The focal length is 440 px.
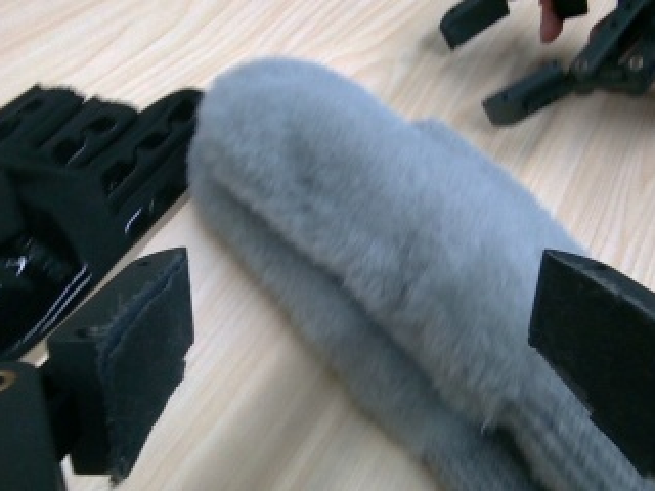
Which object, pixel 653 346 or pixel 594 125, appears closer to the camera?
pixel 653 346

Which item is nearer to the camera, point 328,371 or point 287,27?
point 328,371

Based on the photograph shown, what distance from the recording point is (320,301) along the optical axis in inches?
6.98

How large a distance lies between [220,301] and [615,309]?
0.15 meters

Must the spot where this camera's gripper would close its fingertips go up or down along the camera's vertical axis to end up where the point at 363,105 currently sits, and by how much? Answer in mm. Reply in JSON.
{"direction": "up", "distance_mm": 61}

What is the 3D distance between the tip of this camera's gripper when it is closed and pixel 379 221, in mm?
50

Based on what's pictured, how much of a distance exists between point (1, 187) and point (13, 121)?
0.04 meters

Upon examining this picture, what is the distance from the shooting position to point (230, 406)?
167 mm

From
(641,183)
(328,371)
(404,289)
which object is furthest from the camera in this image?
(641,183)

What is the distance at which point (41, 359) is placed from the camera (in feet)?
0.53

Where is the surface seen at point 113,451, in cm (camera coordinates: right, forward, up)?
(-3.2, 6.4, -3.0)

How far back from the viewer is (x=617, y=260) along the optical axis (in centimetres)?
23.3

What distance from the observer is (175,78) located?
0.25 metres

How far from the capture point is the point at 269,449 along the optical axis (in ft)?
0.53

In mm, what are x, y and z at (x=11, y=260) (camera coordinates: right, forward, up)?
(-125, 172, -6)

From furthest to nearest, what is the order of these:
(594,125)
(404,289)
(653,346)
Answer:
(594,125) > (404,289) > (653,346)

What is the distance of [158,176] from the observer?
20.0 cm

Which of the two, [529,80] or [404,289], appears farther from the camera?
[529,80]

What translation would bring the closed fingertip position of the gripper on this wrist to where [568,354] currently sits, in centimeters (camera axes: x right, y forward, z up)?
(3.8, -2.6, -1.5)

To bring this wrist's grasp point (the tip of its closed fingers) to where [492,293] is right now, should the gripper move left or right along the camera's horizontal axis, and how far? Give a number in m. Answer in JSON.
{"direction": "right", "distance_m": 0.044}

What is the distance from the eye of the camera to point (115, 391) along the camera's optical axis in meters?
0.06

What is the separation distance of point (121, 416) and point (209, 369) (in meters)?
0.11

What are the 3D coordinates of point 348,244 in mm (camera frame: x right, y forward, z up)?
(8, 163, 0)

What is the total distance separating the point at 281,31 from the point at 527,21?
192 mm

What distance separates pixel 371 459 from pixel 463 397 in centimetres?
4.3

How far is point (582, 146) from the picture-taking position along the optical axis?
0.28 meters

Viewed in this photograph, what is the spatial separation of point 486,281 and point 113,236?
0.481 feet
